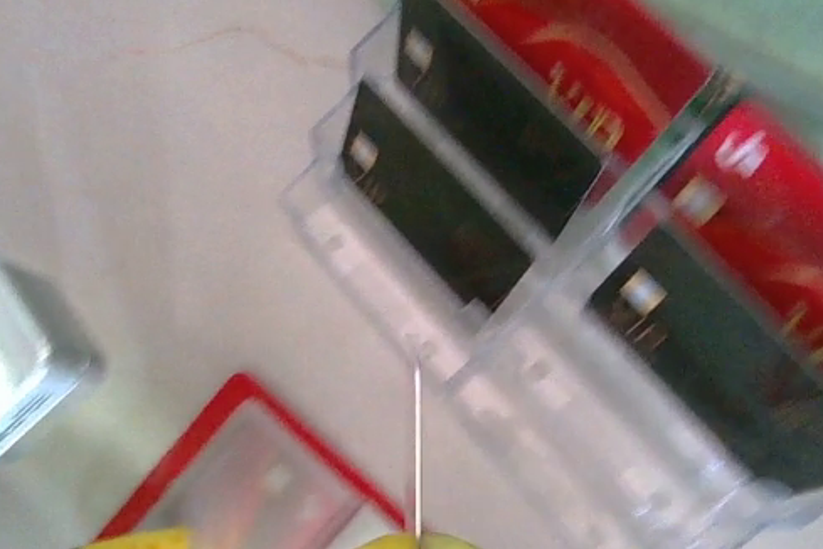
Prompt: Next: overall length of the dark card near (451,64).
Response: About 83 millimeters

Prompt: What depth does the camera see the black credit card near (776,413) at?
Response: About 185 millimeters

